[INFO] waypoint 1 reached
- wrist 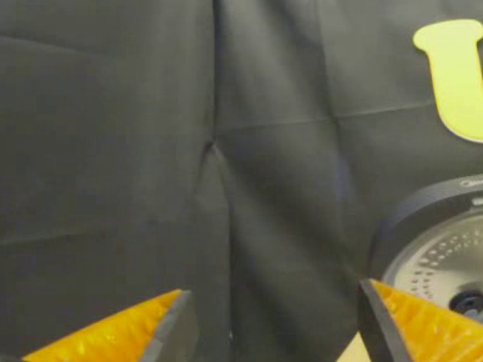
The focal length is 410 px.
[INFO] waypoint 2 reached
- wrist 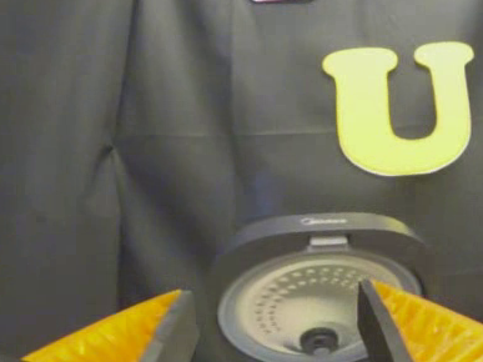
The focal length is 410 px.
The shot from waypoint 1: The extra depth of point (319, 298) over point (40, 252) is 37.4 centimeters.
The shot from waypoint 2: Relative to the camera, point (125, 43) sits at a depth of 107.6 centimeters.
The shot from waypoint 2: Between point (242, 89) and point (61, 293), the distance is 73.1 centimeters.
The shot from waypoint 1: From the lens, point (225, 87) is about 109.4 centimeters away.
